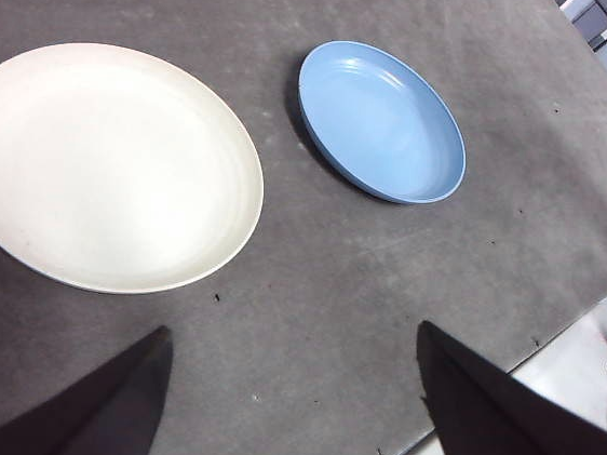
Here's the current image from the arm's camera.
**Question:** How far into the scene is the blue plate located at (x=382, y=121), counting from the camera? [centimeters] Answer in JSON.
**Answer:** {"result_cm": 52.8}

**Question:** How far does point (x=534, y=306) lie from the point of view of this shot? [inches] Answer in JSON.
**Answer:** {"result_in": 19.9}

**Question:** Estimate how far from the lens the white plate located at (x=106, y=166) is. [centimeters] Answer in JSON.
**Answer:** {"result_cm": 34.9}

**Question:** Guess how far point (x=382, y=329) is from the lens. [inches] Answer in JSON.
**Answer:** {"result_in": 15.9}

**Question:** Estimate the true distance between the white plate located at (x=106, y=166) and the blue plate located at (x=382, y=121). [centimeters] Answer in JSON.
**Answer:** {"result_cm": 29.7}

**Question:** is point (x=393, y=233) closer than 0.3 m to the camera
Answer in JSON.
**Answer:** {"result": false}

